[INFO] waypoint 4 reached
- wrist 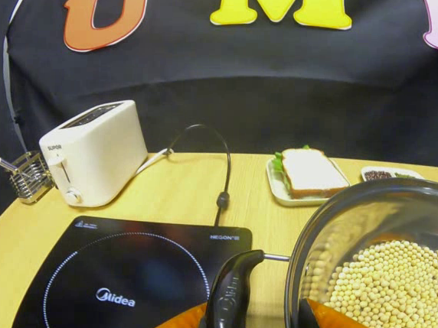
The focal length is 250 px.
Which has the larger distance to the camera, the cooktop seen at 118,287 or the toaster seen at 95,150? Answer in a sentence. Comparing how far the cooktop seen at 118,287 and the toaster seen at 95,150 are from the camera, the farther is the toaster.
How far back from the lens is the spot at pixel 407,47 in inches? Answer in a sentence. From the viewpoint of this photo, the spot at pixel 407,47 is 16.2 inches away.
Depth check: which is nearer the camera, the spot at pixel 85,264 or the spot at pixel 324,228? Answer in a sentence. Between the spot at pixel 85,264 and the spot at pixel 324,228, the one more in the foreground is the spot at pixel 324,228.
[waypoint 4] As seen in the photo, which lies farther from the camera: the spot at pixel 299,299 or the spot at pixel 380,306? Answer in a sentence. Between the spot at pixel 299,299 and the spot at pixel 380,306, the greater distance from the camera belongs to the spot at pixel 380,306.
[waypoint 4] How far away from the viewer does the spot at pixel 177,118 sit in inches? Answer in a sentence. In camera coordinates, the spot at pixel 177,118 has a depth of 23.8 inches.
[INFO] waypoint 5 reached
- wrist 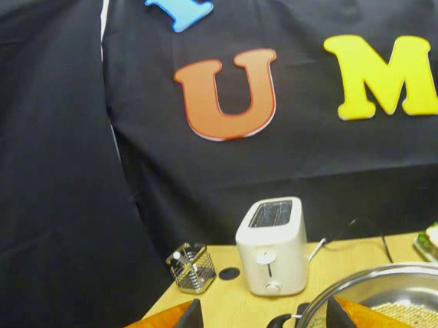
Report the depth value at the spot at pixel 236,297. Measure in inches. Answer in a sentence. Judging by eye, the spot at pixel 236,297 is 16.8 inches from the camera.
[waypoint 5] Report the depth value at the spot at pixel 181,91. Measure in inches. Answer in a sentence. Judging by eye, the spot at pixel 181,91 is 27.7 inches from the camera.
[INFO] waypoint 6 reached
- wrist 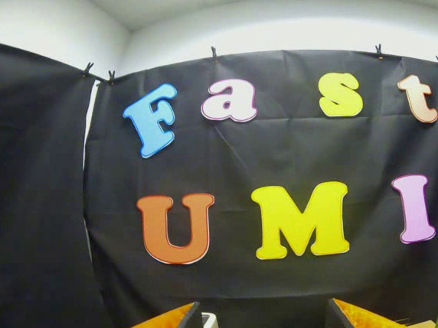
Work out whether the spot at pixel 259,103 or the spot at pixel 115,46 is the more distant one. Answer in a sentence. When the spot at pixel 259,103 and the spot at pixel 115,46 are compared by camera distance, the farther is the spot at pixel 115,46.
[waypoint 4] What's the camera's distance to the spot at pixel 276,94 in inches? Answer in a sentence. The camera sees the spot at pixel 276,94 at a depth of 21.5 inches.
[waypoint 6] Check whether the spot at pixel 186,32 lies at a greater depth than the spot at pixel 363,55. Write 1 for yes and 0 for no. 1
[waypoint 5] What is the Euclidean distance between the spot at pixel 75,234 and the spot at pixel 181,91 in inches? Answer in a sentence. Going straight from the spot at pixel 75,234 to the spot at pixel 181,91 covers 21.7 inches.
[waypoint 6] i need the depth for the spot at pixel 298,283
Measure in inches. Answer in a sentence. The depth at the spot at pixel 298,283 is 28.0 inches.
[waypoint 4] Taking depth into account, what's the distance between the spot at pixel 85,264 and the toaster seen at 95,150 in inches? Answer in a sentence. The spot at pixel 85,264 and the toaster seen at 95,150 are 8.1 inches apart.
